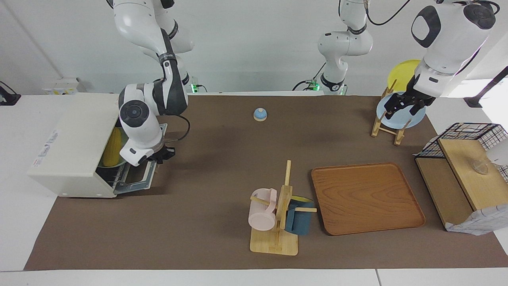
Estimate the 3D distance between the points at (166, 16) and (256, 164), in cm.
69.2
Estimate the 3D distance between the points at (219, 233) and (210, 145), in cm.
37.8
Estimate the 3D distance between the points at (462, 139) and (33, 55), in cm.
248.6
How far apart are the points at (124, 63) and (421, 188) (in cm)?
194.6
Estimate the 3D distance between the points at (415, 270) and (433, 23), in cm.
73.3
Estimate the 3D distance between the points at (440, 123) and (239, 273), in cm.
113.5
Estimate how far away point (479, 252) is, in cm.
82.9
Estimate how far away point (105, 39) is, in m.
1.621
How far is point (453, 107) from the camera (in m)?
1.237
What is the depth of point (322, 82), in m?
1.339
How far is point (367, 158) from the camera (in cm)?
103.2
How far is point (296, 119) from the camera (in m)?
1.157
